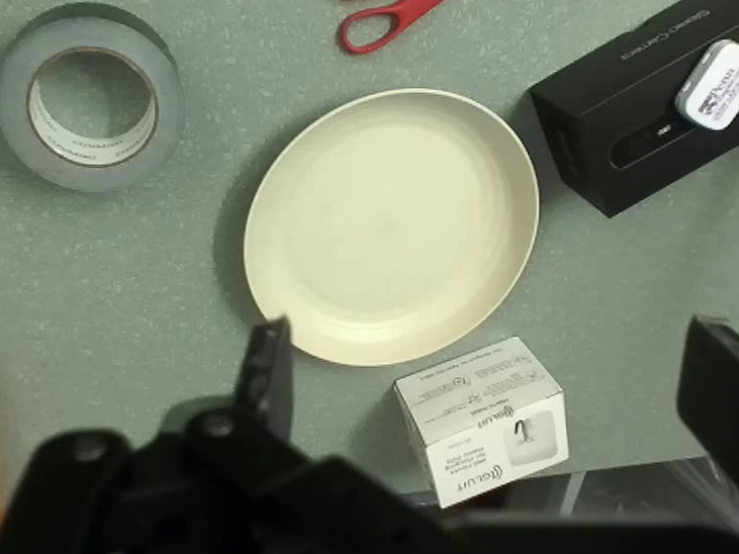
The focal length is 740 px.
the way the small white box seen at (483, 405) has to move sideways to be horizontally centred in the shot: left.
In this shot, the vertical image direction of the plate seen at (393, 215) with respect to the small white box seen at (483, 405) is up.
